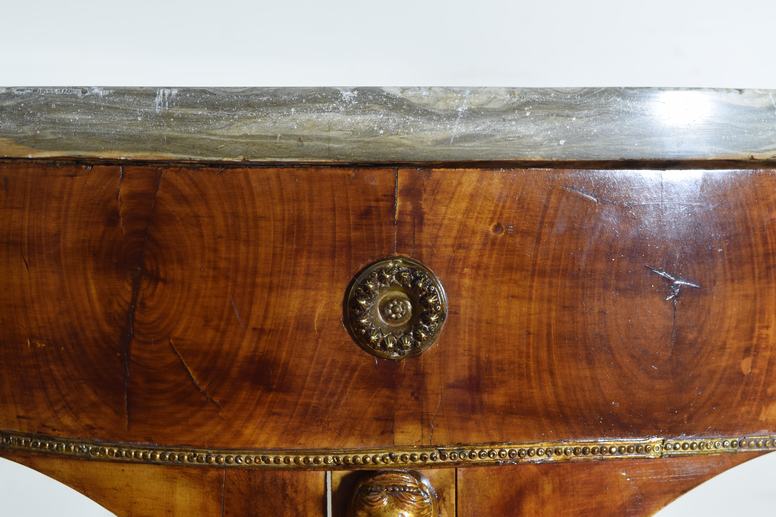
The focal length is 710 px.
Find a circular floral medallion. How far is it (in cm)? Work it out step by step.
Pixel: (396, 308)
Endpoints: (375, 354), (417, 262)
Apparent size = sqrt((417 - 375)**2 + (354 - 262)**2) = 101 px
True size ~ 4.1 cm
Depth = focal length * true size / apparent size = 710 * 4.1 / 101 = 28.8 cm
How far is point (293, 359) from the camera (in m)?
0.287
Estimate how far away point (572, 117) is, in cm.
27.6
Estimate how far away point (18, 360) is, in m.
0.295
